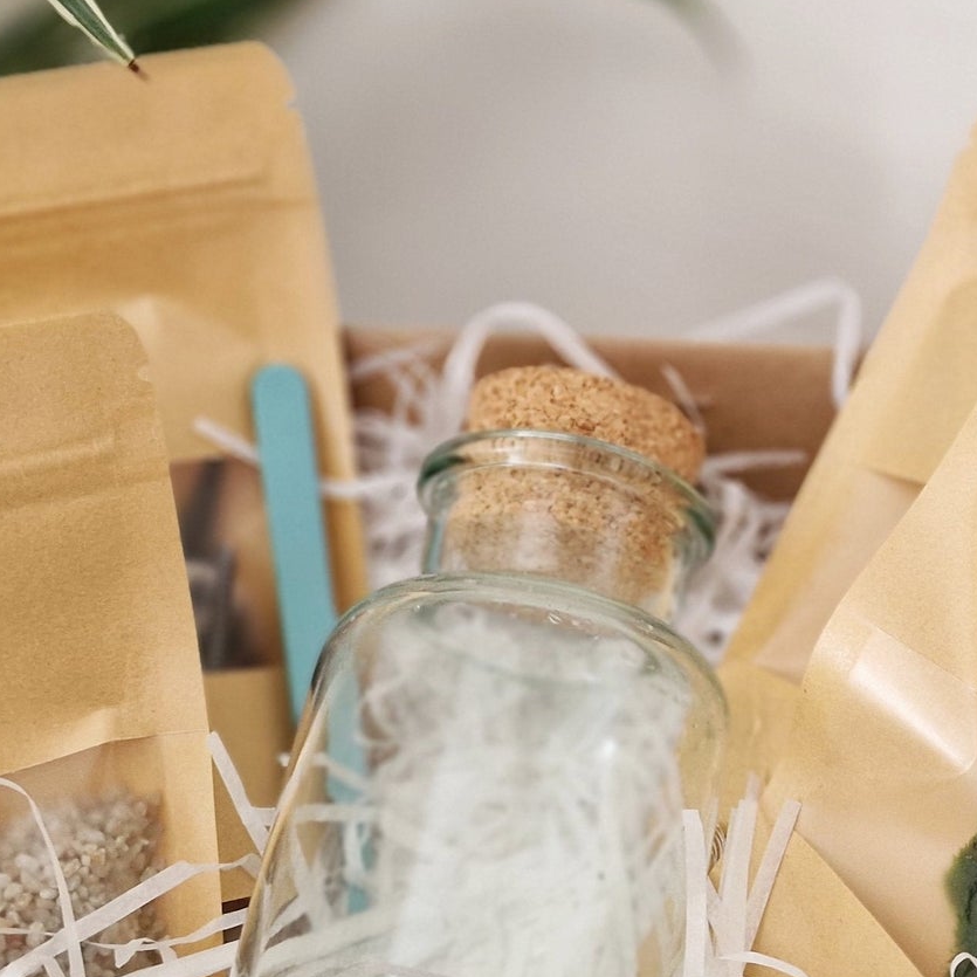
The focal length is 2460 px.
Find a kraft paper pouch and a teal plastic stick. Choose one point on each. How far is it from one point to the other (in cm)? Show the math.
Kraft paper pouch: pixel (50, 246), depth ≈ 40.1 cm
Teal plastic stick: pixel (294, 521), depth ≈ 41.2 cm
Offset across the image ≈ 5.9 cm
Depth offset = 41.2 - 40.1 = 1.1 cm
Straight-line distance = √(offset across the image² + depth offset²) = √(5.9² + 1.1²) = 6.0 cm
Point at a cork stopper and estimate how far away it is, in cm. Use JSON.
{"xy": [572, 487], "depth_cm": 36.9}
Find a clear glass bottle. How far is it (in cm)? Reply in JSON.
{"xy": [480, 837], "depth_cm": 36.3}
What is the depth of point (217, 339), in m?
0.41
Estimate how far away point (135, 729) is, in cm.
35.5
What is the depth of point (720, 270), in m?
0.53
